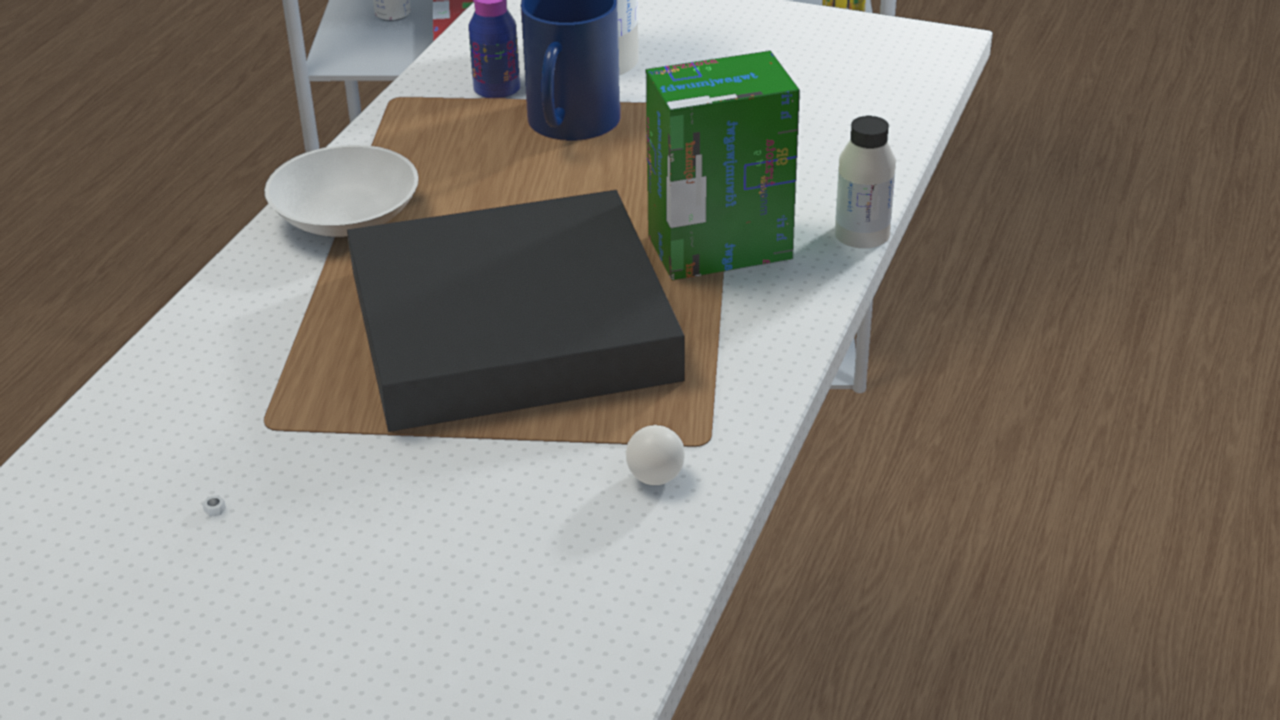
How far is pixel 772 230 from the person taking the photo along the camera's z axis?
1.373 meters

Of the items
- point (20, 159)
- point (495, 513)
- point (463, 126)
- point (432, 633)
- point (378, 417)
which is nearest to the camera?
point (432, 633)

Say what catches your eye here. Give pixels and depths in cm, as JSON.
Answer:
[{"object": "ball", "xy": [655, 455], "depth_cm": 116.1}, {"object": "box", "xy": [721, 163], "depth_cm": 132.2}]

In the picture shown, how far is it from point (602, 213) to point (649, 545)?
0.335m

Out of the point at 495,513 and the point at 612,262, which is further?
the point at 612,262

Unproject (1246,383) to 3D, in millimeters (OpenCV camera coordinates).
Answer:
(953, 37, 2762)

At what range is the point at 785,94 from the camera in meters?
1.302

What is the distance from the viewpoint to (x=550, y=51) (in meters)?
1.478

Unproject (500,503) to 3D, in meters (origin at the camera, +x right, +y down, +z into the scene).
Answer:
(-0.093, 0.096, 1.175)

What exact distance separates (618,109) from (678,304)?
0.285 metres

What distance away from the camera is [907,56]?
1.669 meters

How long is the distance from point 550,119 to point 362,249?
0.242m

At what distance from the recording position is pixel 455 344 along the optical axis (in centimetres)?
124.4

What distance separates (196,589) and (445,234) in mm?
366

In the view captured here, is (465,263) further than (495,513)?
Yes

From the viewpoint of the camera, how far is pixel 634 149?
1.536 m

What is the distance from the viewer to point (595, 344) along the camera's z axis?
4.071ft

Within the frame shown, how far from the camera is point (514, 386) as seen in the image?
1.236 metres
